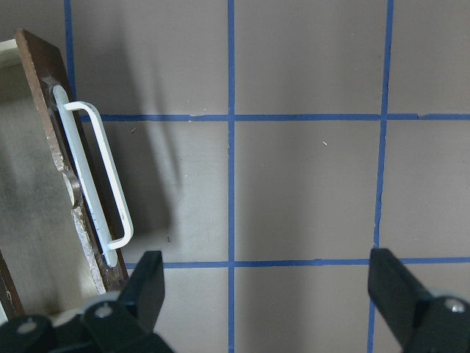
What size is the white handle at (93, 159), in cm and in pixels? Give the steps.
True size: about 16.3 cm
Opposite edges: (76, 101), (119, 247)
Size in pixels = sqrt((119 - 76)^2 + (247 - 101)^2) = 152 px
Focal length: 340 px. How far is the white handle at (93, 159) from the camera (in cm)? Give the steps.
Depth = focal length * true size / size in pixels = 340 * 16.3 / 152 = 36.5 cm
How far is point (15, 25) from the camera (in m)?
0.494
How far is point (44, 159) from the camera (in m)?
0.427
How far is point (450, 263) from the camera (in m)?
0.578
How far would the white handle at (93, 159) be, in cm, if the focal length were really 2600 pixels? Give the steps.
Depth = focal length * true size / size in pixels = 2600 * 16.3 / 152 = 278.8 cm
